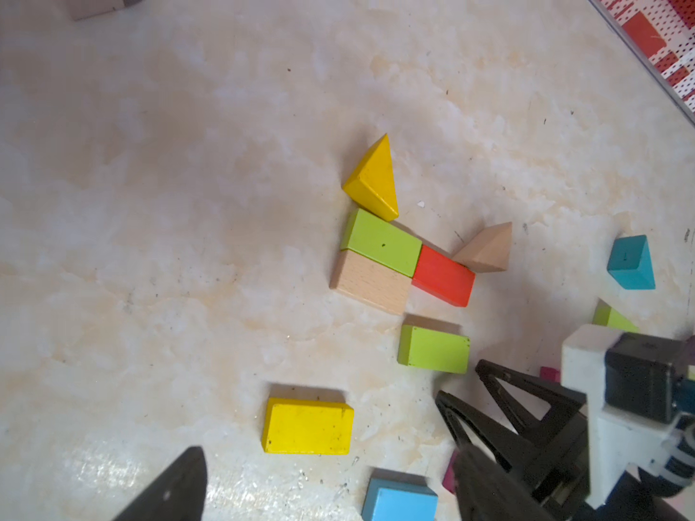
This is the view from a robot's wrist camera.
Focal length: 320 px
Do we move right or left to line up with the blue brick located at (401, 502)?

Right.

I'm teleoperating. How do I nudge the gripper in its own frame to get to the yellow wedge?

Right by 3.0 cm, up by 4.6 cm and forward by 16.8 cm.

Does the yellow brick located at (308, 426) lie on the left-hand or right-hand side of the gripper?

Left.

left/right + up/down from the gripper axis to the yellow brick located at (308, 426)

Left by 1.5 cm and down by 9.1 cm.

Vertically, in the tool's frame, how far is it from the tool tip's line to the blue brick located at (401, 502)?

Down by 16.1 cm.

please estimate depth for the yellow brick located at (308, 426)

Roughly 21.7 cm.

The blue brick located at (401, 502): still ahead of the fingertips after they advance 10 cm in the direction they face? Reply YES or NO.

NO.

